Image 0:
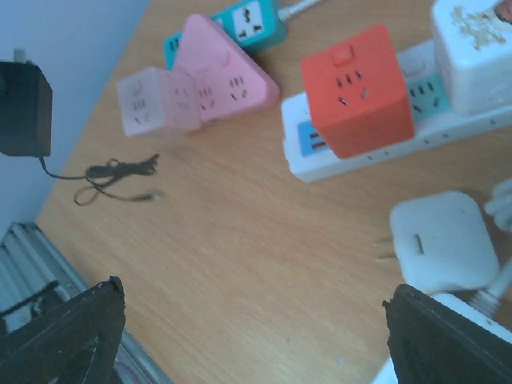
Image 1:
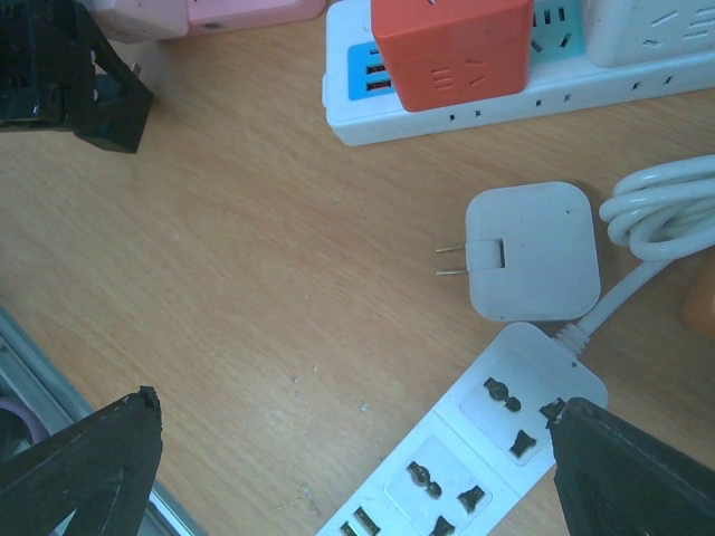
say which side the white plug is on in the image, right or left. right
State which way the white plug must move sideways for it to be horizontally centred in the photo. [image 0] left
